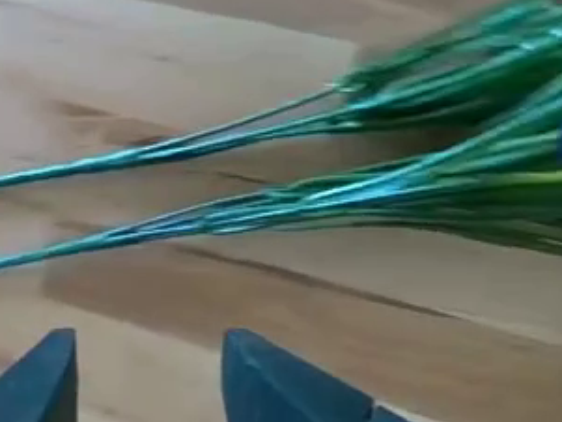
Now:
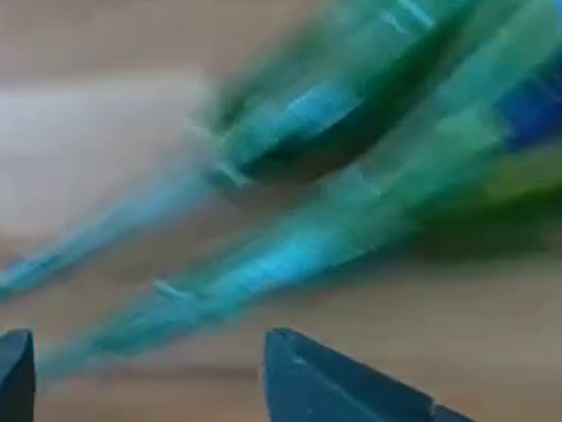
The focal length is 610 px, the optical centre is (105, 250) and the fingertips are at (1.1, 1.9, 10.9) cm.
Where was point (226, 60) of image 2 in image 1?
[376, 44]
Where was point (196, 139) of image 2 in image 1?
[331, 93]
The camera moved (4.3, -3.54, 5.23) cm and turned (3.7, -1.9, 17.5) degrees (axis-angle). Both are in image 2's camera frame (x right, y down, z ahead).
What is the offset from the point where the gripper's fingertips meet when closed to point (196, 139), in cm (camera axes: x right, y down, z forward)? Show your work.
Same point in image 1: (331, 93)
Lens distortion: small
With the camera's turn undone = (331, 93) rotated by (-3.7, 1.9, -17.5) degrees = (298, 69)
Parallax in x = 298 - 196 = 102 px
Pixels from centre = 298 - 105 = 193 px
Depth = (focal length * move right - pixels from centre * move ahead) / parallax = (610 * 4.3 - 193 * 5.23) / 102 = (2623 - 1009.39) / 102 = 1613.61 / 102 = 15.8 cm
Right of the camera = (x - centre x) * depth / focal length = (196 - 105) * 15.8 / 610 = 2.4 cm
Down from the camera = (y - centre y) * depth / focal length = (139 - 250) * 15.8 / 610 = -2.9 cm
Offset = (right, down, depth) - fingertips = (2.4, -2.9, 15.8) - (1.1, 1.9, 10.9) = (1.3, -4.8, 4.9) cm
Between the fingers? no
